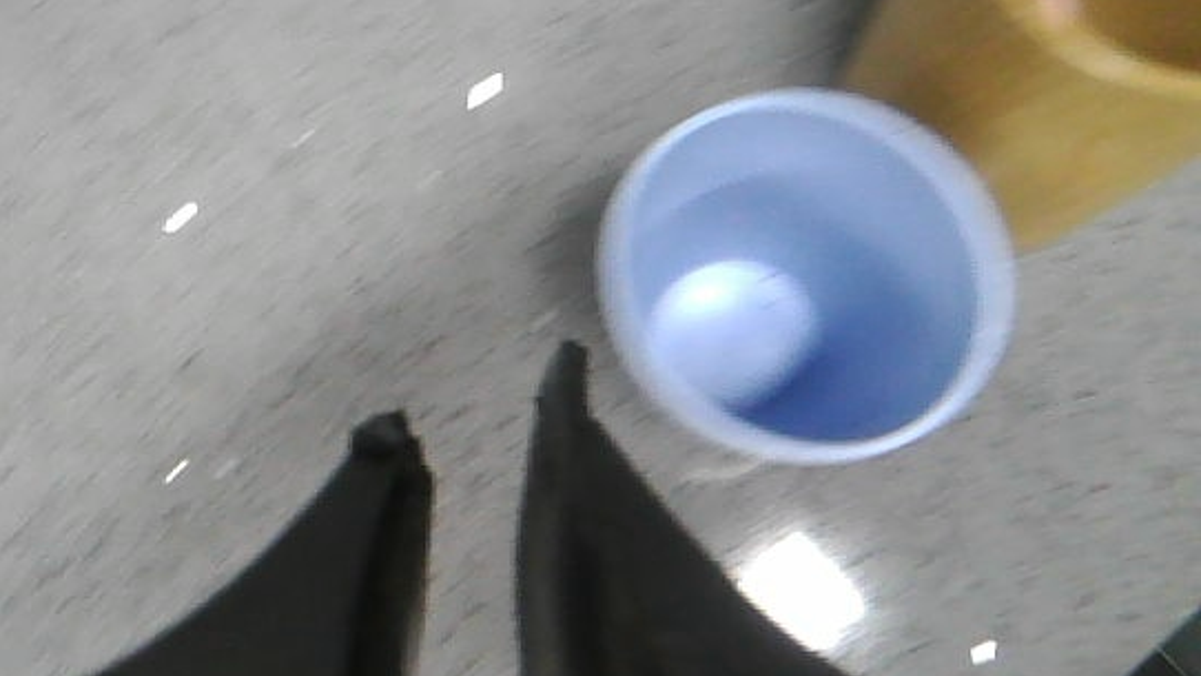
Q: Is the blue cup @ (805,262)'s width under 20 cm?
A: Yep.
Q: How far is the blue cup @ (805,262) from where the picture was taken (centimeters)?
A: 30.2 cm.
